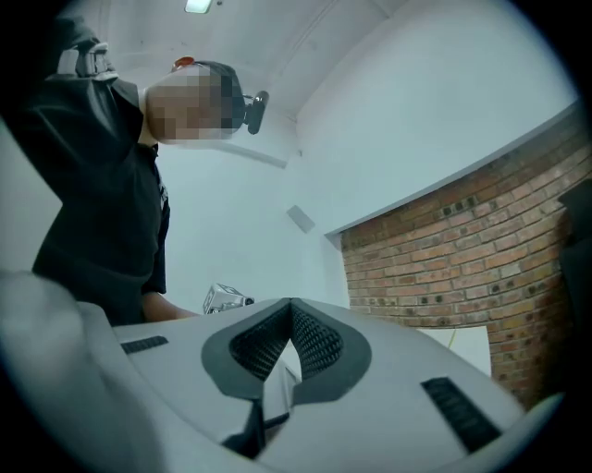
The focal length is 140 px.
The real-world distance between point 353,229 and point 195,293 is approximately 1119 millimeters.
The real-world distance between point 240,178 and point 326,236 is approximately 818 millimeters.
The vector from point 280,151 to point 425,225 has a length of 1362 millimeters.
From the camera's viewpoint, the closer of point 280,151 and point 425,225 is point 425,225.
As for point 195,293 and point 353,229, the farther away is point 353,229.
